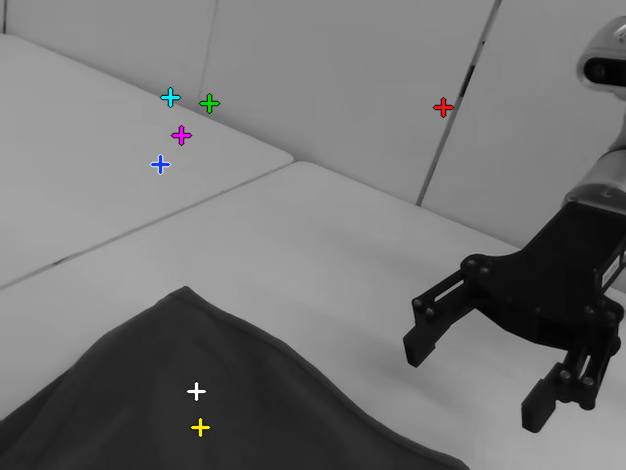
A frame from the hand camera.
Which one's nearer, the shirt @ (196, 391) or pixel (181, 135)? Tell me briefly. Pretty sure it's the shirt @ (196, 391).
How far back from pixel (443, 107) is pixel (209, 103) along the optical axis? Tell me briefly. By about 13.2 centimeters.
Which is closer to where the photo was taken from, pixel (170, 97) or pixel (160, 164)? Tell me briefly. Pixel (160, 164) is nearer.
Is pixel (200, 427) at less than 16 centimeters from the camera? no
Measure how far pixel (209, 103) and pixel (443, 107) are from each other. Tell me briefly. My estimate is 35.9 centimeters.
